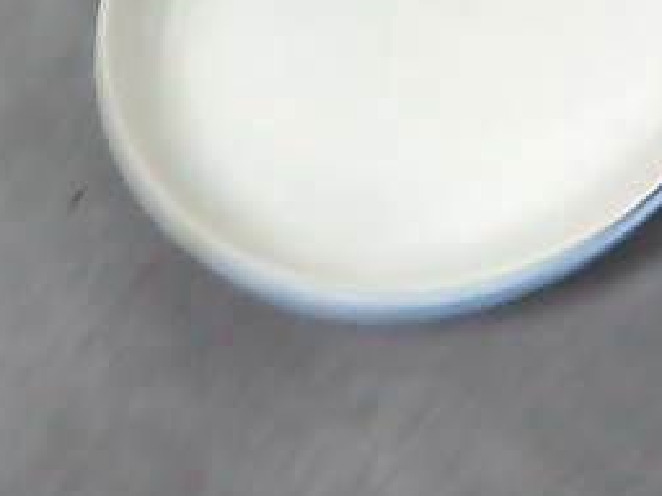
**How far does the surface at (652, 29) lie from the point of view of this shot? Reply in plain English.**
I'd estimate 14.7 inches.

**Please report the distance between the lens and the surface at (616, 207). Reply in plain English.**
The depth is 13.4 inches.

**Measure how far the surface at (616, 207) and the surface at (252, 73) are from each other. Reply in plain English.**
About 5.4 inches apart.

